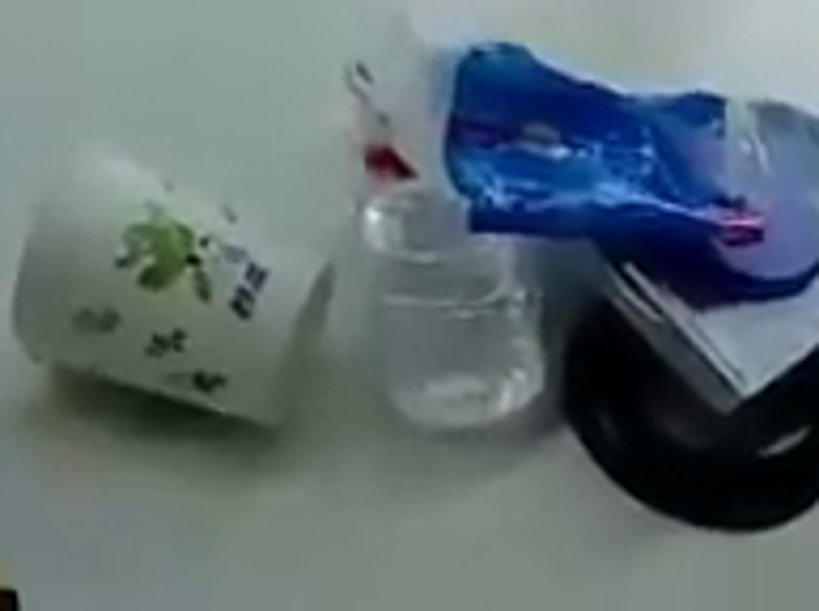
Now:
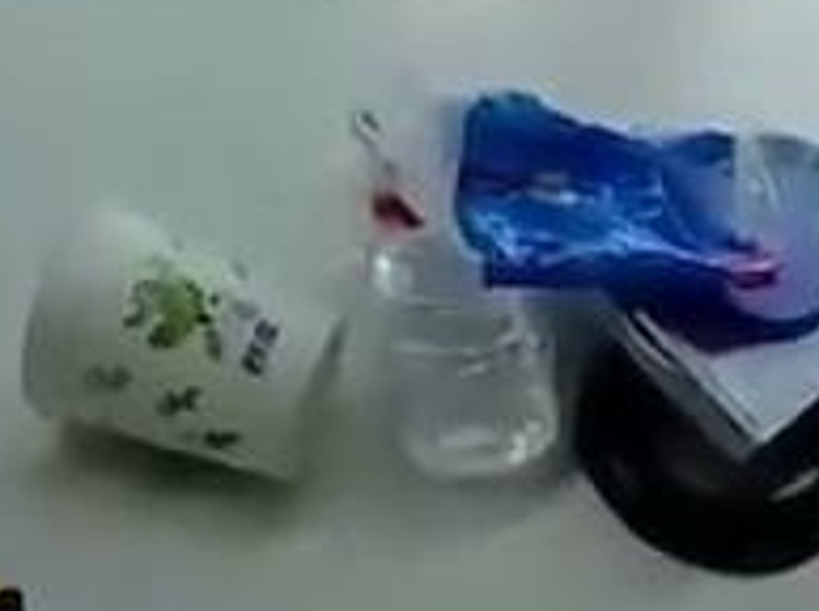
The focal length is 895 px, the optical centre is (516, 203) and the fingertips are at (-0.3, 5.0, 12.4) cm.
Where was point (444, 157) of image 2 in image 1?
[434, 106]
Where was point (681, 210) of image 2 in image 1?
[670, 166]
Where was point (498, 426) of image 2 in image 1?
[485, 374]
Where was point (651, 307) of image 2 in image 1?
[639, 260]
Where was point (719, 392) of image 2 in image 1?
[707, 346]
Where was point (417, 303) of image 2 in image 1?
[407, 257]
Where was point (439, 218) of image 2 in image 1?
[429, 167]
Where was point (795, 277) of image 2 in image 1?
[784, 237]
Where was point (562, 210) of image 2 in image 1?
[551, 162]
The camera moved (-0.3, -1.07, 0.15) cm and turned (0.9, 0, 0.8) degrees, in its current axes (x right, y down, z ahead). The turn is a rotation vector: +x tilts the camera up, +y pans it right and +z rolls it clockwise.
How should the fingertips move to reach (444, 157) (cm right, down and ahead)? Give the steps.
Match in image 1: (434, 106)
Lens distortion: small
With the camera's turn undone = (434, 106) rotated by (-0.9, 0, -0.8) degrees = (433, 121)
Parallax in y = 121 - 157 = -36 px
Pixels from centre = 121 - 203 = -82 px
Depth = (focal length * move down - pixels from centre * move ahead) / parallax = (895 * (-1.07) - (-82) * 0.15) / (-36) = (-957.65 - (-12.3)) / (-36) = -945.35 / (-36) = 26.3 cm
Right of the camera = (x - centre x) * depth / focal length = (444 - 516) * 26.3 / 895 = -2.1 cm
Down from the camera = (y - centre y) * depth / focal length = (157 - 203) * 26.3 / 895 = -1.4 cm
From the fingertips = (right, down, depth) - fingertips = (-2.1, -1.4, 26.3) - (-0.3, 5.0, 12.4) = (-1.8, -6.4, 13.9) cm
Would the fingertips close on that exact spot? no
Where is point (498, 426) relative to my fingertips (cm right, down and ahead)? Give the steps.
Match in image 1: (485, 374)
Lens distortion: small
With the camera's turn undone = (485, 374) rotated by (-0.9, 0, -0.8) degrees = (487, 389)
Parallax in y = 389 - 426 = -37 px
Pixels from centre = 389 - 203 = 186 px
Depth = (focal length * move down - pixels from centre * move ahead) / parallax = (895 * (-1.07) - 186 * 0.15) / (-37) = (-957.65 - 27.9) / (-37) = -985.55 / (-37) = 26.6 cm
Right of the camera ~ -0.5 cm
Down from the camera ~ 6.8 cm
From the fingertips = (right, down, depth) - fingertips = (-0.5, 6.8, 26.6) - (-0.3, 5.0, 12.4) = (-0.2, 1.8, 14.2) cm
Would the fingertips close on that exact spot? no
